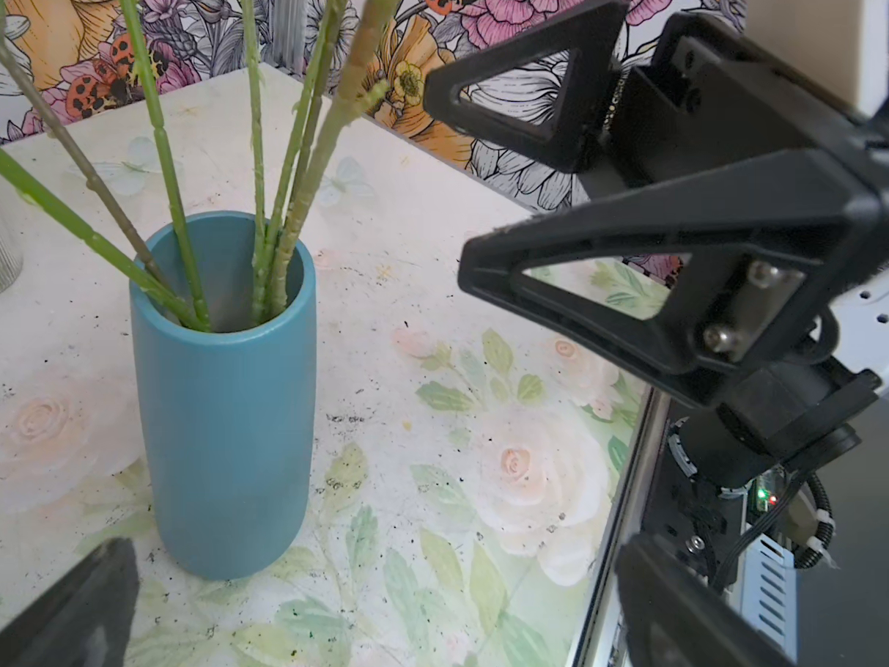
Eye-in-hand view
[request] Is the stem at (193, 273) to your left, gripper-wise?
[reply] yes
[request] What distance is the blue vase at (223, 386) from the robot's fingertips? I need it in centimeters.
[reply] About 11.0 centimeters from the blue vase at (223, 386).
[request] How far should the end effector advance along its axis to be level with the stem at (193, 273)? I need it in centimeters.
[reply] Roughly 12.8 centimeters ahead of the tips.
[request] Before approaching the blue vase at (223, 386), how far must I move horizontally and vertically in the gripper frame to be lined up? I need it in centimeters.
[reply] The gripper should go 6.0 centimeters left and 2.7 centimeters down.
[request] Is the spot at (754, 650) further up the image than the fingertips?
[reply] No.
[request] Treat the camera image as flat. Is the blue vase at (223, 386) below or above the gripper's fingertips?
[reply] The blue vase at (223, 386) appears above the gripper's fingertips in the camera image.
